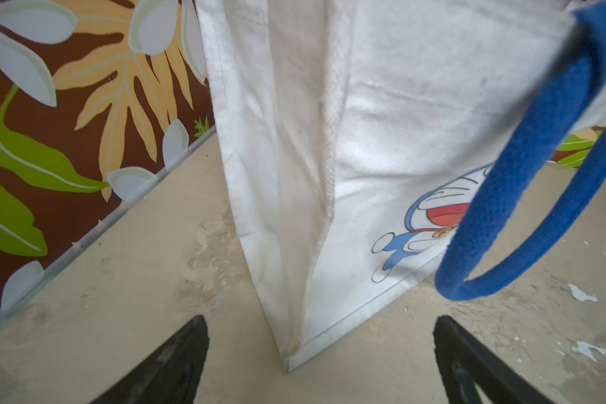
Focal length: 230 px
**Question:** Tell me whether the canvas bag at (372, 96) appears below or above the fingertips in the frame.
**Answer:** above

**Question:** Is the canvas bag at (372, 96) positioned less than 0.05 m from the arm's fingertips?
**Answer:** no

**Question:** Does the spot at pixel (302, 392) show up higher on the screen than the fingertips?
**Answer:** no

